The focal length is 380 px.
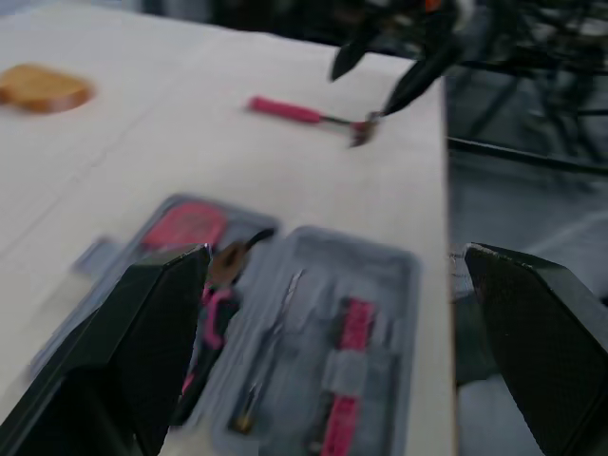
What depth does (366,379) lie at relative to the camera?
0.27 m

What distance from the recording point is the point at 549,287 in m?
0.07

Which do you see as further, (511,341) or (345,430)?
(345,430)

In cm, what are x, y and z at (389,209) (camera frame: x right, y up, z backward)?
(8.8, 1.9, -40.5)

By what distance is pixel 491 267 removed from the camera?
0.09 metres

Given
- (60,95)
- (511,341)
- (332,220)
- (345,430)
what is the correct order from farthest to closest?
1. (60,95)
2. (332,220)
3. (345,430)
4. (511,341)

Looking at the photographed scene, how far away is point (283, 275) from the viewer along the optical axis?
315mm

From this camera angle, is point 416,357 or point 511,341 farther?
point 416,357

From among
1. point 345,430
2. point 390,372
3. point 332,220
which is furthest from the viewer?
point 332,220

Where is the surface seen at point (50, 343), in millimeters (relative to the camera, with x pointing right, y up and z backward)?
(-180, -81, -257)

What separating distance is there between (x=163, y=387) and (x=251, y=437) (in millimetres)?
196

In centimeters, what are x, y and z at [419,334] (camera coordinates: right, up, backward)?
(9.1, -8.8, -30.4)

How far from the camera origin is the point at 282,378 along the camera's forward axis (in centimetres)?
26.4

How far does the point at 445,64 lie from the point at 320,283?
20.7 cm

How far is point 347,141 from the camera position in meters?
0.48

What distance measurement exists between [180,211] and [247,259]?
0.264 ft

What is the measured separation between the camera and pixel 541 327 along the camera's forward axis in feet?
0.23

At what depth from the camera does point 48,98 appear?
45.2 centimetres

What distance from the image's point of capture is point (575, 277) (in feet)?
0.24

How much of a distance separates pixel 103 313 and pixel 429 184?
0.43 metres

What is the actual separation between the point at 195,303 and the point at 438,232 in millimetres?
342

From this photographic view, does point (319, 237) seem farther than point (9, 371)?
Yes

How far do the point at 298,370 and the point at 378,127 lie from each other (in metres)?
0.36
